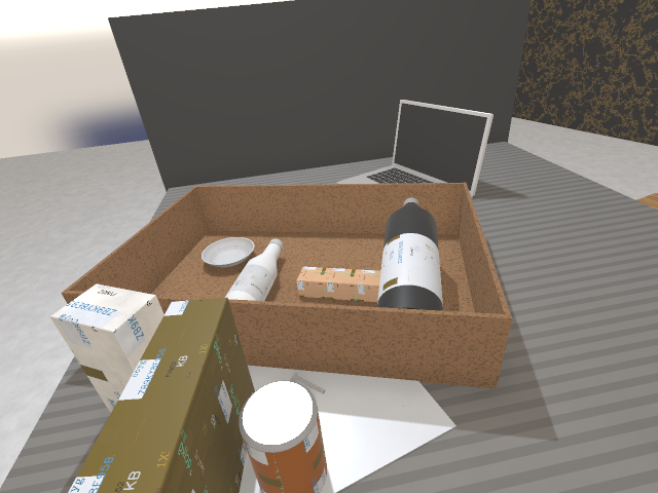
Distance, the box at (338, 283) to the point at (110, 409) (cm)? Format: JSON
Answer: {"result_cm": 36.7}
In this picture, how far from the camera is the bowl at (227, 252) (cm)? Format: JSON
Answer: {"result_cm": 81.2}
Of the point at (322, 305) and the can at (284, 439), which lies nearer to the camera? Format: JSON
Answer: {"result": "can at (284, 439)"}
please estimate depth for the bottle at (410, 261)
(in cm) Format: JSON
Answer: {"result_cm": 51.7}
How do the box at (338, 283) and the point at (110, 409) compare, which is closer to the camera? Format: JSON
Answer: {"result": "point at (110, 409)"}
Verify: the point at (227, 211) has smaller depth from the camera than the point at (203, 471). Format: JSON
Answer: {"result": false}
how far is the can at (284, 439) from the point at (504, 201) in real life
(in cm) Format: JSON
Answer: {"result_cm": 81.4}
